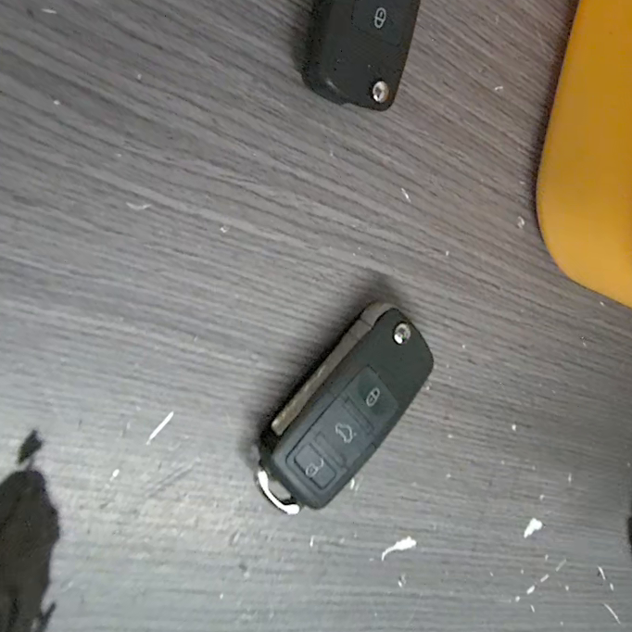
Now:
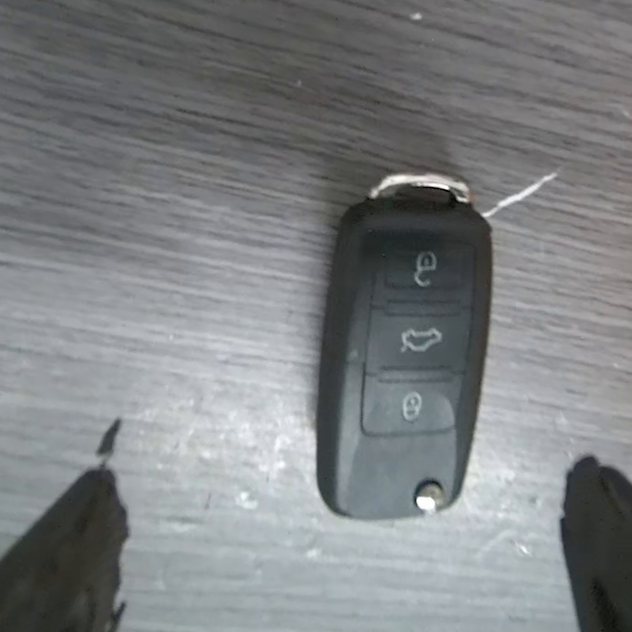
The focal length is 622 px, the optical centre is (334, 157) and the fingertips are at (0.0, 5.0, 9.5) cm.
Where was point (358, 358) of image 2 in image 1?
out of view
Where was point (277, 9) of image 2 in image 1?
out of view
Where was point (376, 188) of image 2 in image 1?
out of view
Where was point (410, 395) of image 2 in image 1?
[380, 9]
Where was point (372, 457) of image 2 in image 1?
[353, 45]
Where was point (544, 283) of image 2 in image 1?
[440, 1]
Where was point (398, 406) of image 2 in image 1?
[372, 13]
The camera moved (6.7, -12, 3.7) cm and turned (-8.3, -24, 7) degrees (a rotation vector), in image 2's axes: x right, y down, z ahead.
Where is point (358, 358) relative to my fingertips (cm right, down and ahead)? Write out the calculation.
Same point in image 1: out of view, so can't triangulate
Estimated depth ≈ 12.3 cm
Right of the camera ≈ 0.5 cm
Down from the camera ≈ 3.7 cm
From the fingertips = (right, down, depth) - fingertips = (0.5, 3.7, 12.3) - (0.0, 5.0, 9.5) = (0.5, -1.3, 2.8) cm
Between the fingers? no
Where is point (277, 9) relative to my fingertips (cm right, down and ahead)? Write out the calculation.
Same point in image 1: out of view, so can't triangulate
Estimated depth ≈ 12.5 cm
Right of the camera ≈ -1.2 cm
Down from the camera ≈ -2.8 cm
From the fingertips = (right, down, depth) - fingertips = (-1.2, -2.8, 12.5) - (0.0, 5.0, 9.5) = (-1.2, -7.8, 3.0) cm
Between the fingers? no
